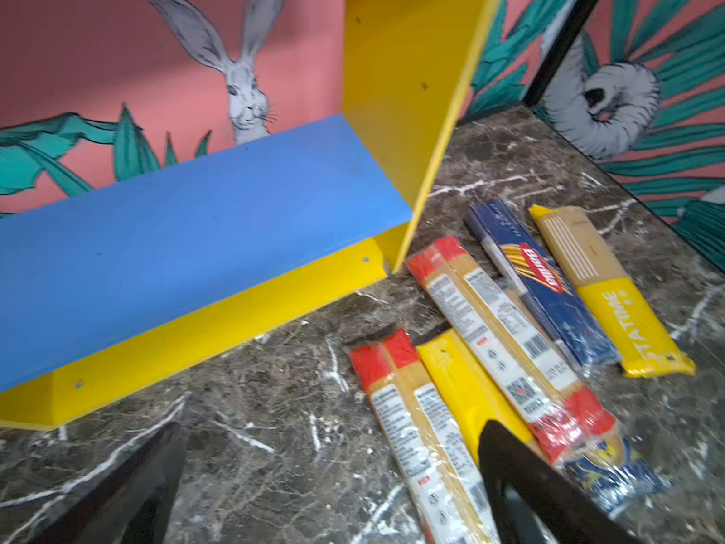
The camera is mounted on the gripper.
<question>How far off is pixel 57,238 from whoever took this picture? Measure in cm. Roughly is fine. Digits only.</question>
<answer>31</answer>
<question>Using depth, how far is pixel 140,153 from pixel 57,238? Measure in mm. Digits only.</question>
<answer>177</answer>
